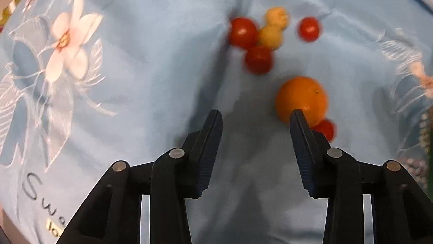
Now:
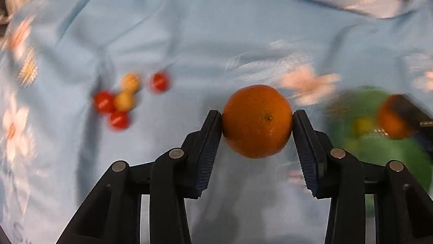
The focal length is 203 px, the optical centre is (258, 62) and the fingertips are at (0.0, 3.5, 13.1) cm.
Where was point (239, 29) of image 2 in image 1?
[371, 4]
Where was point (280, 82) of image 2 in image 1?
[408, 69]
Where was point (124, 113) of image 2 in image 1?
[268, 52]
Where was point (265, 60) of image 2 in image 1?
[401, 42]
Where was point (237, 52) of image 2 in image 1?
[376, 25]
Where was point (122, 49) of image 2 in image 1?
out of view
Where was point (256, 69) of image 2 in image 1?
[394, 48]
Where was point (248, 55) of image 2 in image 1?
[388, 32]
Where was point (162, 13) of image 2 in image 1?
out of view
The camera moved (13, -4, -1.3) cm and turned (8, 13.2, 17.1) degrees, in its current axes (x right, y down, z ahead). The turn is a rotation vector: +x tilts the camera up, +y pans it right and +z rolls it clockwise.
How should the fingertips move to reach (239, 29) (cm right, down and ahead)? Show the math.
In image 1: (371, 4)
Lens distortion: too large to triangulate
Depth by eye: about 38.0 cm
Right of the camera = (x - centre x) * depth / focal length = (239 - 258) * 38.0 / 203 = -3.6 cm
Down from the camera = (y - centre y) * depth / focal length = (29 - 62) * 38.0 / 203 = -6.2 cm
Offset = (right, down, depth) - fingertips = (-3.6, -6.2, 38.0) - (0.0, 3.5, 13.1) = (-3.6, -9.7, 24.9) cm
Would the fingertips close on that exact spot? no
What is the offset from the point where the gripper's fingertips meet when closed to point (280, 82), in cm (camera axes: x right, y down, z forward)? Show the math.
In image 1: (408, 69)
Lens distortion: too large to triangulate
Depth by eye: about 29.5 cm
Right of the camera = (x - centre x) * depth / focal length = (280 - 258) * 29.5 / 203 = 3.2 cm
Down from the camera = (y - centre y) * depth / focal length = (82 - 62) * 29.5 / 203 = 2.9 cm
Offset = (right, down, depth) - fingertips = (3.2, 2.9, 29.5) - (0.0, 3.5, 13.1) = (3.2, -0.6, 16.4) cm
Would the fingertips close on that exact spot? no
